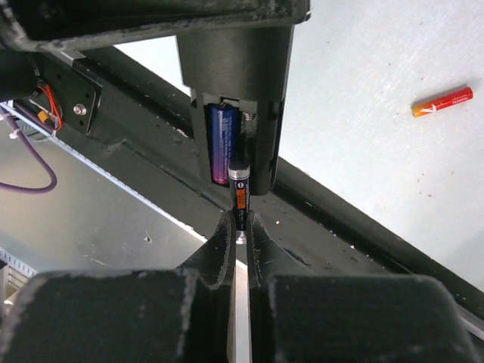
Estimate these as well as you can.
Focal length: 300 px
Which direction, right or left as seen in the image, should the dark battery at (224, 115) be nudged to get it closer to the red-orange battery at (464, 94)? Right.
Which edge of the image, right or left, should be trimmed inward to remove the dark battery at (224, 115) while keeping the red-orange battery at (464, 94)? Left.
